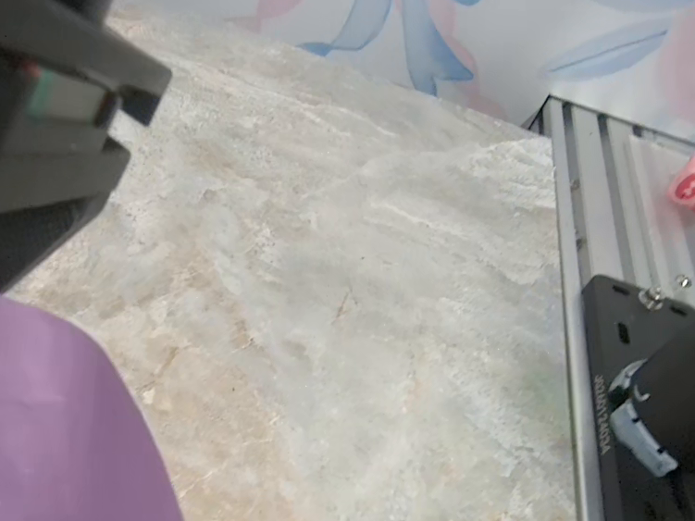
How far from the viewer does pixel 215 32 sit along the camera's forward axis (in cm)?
50.5

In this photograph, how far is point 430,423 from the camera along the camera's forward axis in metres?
0.31

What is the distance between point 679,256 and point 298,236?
0.884ft

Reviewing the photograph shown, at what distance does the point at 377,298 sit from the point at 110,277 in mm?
146

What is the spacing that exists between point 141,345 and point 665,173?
17.20 inches

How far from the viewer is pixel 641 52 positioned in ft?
1.84

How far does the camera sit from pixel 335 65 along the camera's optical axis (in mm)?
523

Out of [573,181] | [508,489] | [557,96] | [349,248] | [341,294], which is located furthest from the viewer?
[557,96]

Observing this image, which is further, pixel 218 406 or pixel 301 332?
pixel 301 332

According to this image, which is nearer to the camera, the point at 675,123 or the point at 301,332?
the point at 301,332

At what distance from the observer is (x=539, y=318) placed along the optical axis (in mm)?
394

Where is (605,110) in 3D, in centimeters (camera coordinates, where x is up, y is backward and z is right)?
(10.8, -59.0, 20.1)

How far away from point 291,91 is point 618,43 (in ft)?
0.84

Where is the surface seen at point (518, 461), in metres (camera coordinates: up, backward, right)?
(-0.093, -0.313, 0.080)

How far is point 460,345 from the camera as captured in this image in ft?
1.16

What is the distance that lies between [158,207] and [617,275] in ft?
0.97

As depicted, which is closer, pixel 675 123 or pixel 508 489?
pixel 508 489

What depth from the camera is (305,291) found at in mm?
343

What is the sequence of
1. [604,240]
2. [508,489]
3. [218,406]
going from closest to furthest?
[218,406] < [508,489] < [604,240]

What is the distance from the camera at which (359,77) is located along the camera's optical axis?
522 millimetres

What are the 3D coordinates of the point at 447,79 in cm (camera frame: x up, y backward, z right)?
(13.7, -58.2, 7.6)

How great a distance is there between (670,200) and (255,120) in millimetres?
310

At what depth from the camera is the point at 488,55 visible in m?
0.57
